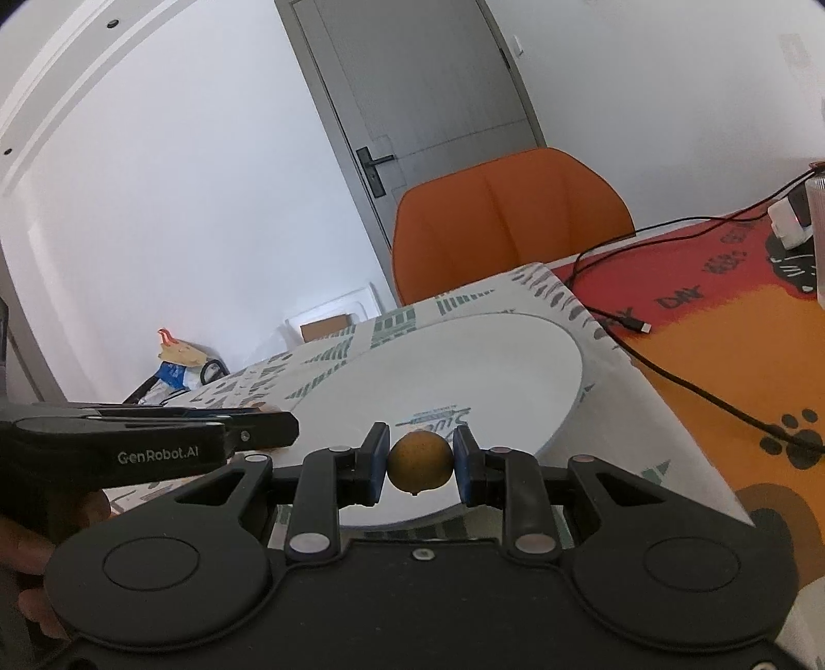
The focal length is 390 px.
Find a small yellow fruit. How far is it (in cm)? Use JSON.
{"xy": [419, 464], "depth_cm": 11.4}
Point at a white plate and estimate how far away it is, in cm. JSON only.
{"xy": [505, 375], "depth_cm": 25.5}
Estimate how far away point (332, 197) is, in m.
1.580
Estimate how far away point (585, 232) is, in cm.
67.2
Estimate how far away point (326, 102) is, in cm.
140.5
